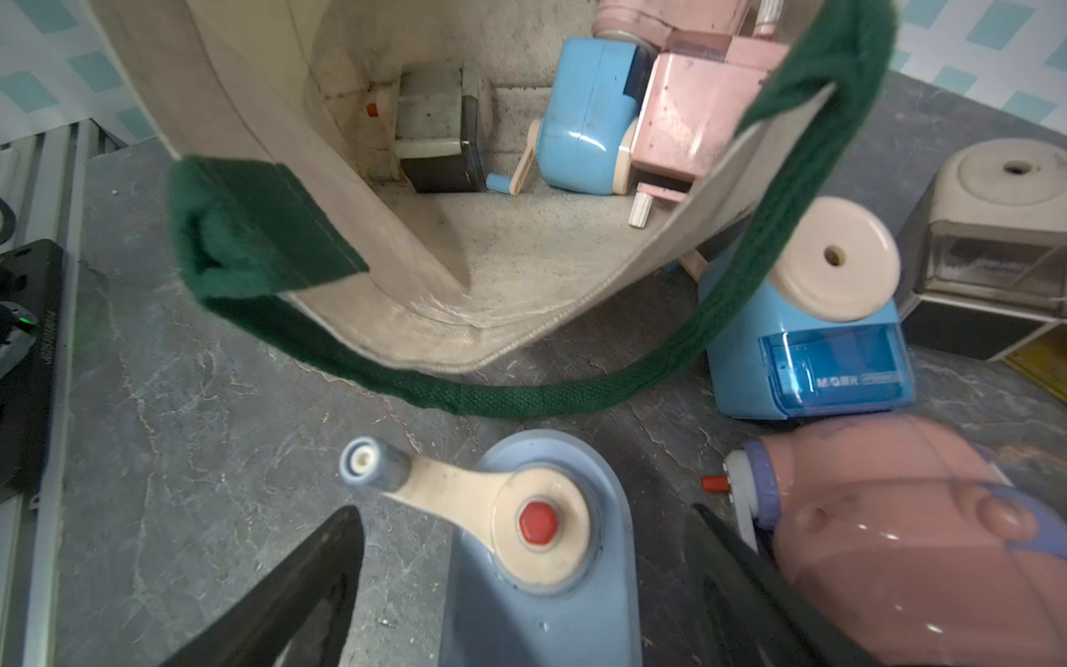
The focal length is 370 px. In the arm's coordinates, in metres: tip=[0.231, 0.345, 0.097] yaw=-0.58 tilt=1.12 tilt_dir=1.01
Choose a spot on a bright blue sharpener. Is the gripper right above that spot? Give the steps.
Bright blue sharpener: at (602, 70)
Spot straight below the gripper: (528, 539)
Gap right in the picture ≈ 0.048 m
Gap up in the picture ≈ 0.253 m
Picture right, in the arm's axes = (cos(yaw), sin(yaw)) = (cos(-0.58), sin(-0.58)) = (0.836, -0.548)
Picture up, in the arm's axes = (-sin(yaw), cos(yaw)) = (0.548, 0.836)
Move = gap right × picture right + gap up × picture up = 0.048 × (0.836, -0.548) + 0.253 × (0.548, 0.836) = (0.179, 0.185) m
Goal = tip + move = (0.231, 0.345) + (0.179, 0.185) = (0.410, 0.530) m
Distance to move = √(0.179² + 0.185²) = 0.257 m
Lined up (within 0.02 m)? 0.257 ≥ 0.02, so no
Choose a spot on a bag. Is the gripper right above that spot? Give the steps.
Bag: at (387, 283)
Spot straight below the gripper: (528, 539)
Gap right in the picture ≈ -0.048 m
Gap up in the picture ≈ 0.071 m
Picture right, in the arm's axes = (cos(yaw), sin(yaw)) = (cos(-0.58), sin(-0.58)) = (0.836, -0.548)
Picture up, in the arm's axes = (-sin(yaw), cos(yaw)) = (0.548, 0.836)
Move = gap right × picture right + gap up × picture up = -0.048 × (0.836, -0.548) + 0.071 × (0.548, 0.836) = (-0.001, 0.086) m
Goal = tip + move = (0.231, 0.345) + (-0.001, 0.086) = (0.230, 0.431) m
Distance to move = √((-0.001)² + 0.086²) = 0.086 m
Lined up (within 0.02 m)? 0.086 ≥ 0.02, so no
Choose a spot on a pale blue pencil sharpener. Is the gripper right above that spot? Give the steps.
Pale blue pencil sharpener: at (809, 355)
Spot straight below the gripper: (528, 539)
Gap right in the picture ≈ 0.111 m
Gap up in the picture ≈ 0.064 m
Picture right, in the arm's axes = (cos(yaw), sin(yaw)) = (cos(-0.58), sin(-0.58)) = (0.836, -0.548)
Picture up, in the arm's axes = (-sin(yaw), cos(yaw)) = (0.548, 0.836)
Move = gap right × picture right + gap up × picture up = 0.111 × (0.836, -0.548) + 0.064 × (0.548, 0.836) = (0.128, -0.007) m
Goal = tip + move = (0.231, 0.345) + (0.128, -0.007) = (0.359, 0.338) m
Distance to move = √(0.128² + (-0.007)²) = 0.128 m
Lined up (within 0.02 m)? 0.128 ≥ 0.02, so no
